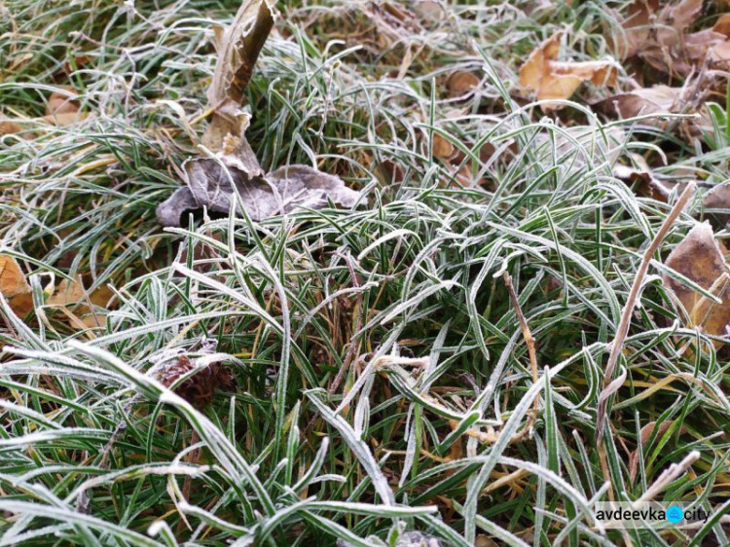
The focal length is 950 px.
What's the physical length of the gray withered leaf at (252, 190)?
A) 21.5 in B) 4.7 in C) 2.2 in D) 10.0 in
B)
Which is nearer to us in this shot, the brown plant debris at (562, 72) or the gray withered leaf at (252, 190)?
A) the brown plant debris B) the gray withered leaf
B)
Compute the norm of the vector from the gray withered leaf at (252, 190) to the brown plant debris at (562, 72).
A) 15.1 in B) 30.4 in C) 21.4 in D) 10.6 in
D)
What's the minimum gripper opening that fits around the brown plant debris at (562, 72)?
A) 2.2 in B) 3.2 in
A)
